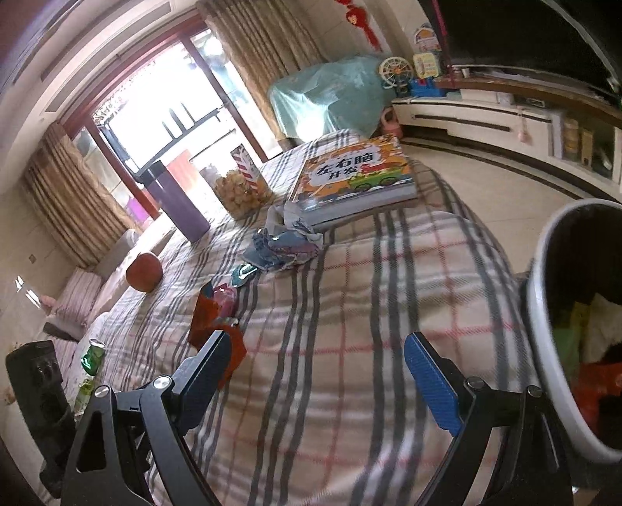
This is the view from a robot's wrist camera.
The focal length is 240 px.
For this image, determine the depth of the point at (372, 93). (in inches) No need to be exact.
The depth is 53 inches.
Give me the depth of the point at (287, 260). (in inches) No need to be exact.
It's about 9 inches away.
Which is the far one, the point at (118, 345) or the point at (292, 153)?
I'd go with the point at (292, 153).
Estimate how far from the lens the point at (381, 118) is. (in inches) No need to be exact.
Its depth is about 57 inches.
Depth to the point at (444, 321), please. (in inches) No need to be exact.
The depth is 5 inches.
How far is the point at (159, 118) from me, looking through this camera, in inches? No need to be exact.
Roughly 100 inches from the viewpoint.
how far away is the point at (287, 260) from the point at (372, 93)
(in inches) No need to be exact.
~67 inches
